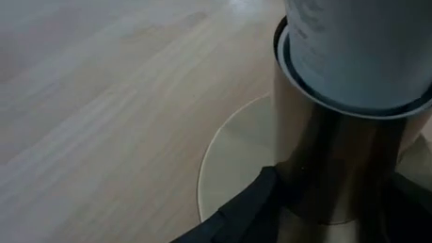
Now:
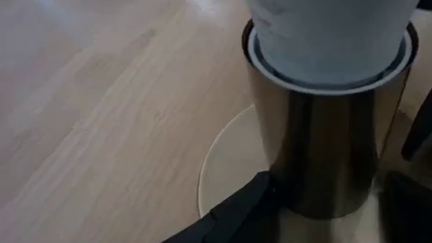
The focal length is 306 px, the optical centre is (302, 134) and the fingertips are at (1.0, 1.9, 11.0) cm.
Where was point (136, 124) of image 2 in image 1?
[172, 98]
